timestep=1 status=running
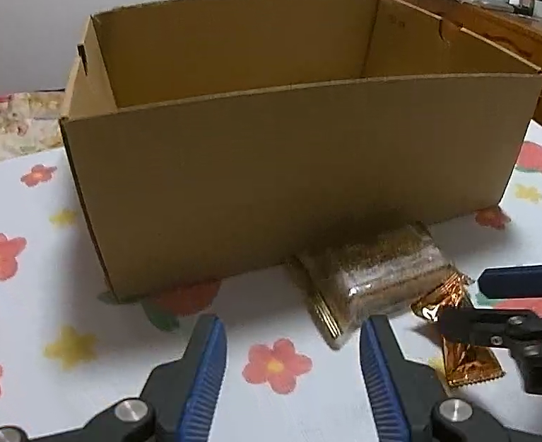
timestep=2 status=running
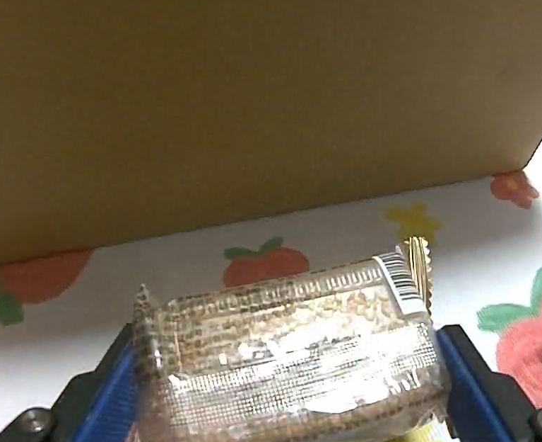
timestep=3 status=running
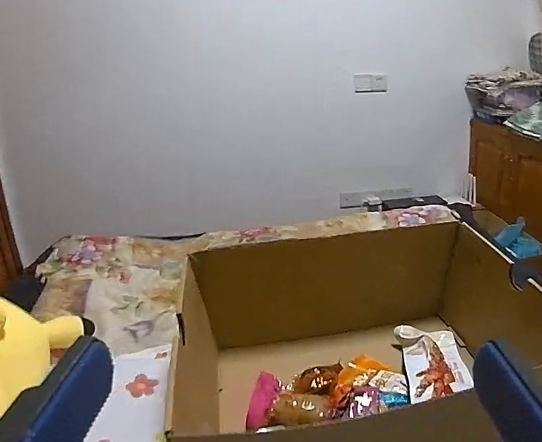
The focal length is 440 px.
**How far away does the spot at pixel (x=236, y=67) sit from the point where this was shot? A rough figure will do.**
Its depth is about 76 inches.

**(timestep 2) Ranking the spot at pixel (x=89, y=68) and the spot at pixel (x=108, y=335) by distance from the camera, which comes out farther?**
It would be the spot at pixel (x=108, y=335).

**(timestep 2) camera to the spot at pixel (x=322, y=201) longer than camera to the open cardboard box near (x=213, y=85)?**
yes

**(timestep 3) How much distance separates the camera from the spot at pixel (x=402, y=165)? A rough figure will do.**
Its depth is about 87 inches.

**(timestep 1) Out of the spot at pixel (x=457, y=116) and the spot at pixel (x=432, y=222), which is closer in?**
The closer one is the spot at pixel (x=457, y=116).

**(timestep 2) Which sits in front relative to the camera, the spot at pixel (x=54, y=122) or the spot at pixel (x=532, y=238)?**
Looks like the spot at pixel (x=54, y=122).

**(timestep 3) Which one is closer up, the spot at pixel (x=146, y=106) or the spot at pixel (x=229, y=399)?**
Closer: the spot at pixel (x=229, y=399)

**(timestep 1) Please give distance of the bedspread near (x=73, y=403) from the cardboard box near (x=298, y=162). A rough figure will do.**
Just about 7 inches.

